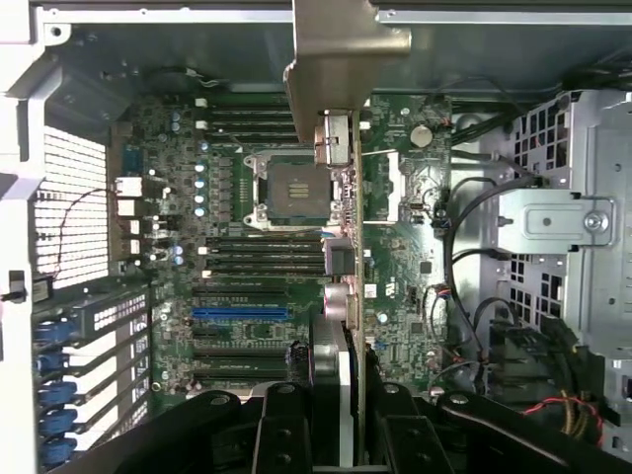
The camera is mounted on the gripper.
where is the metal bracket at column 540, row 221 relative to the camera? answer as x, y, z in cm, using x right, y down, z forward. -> (16.7, -1.5, 28.6)
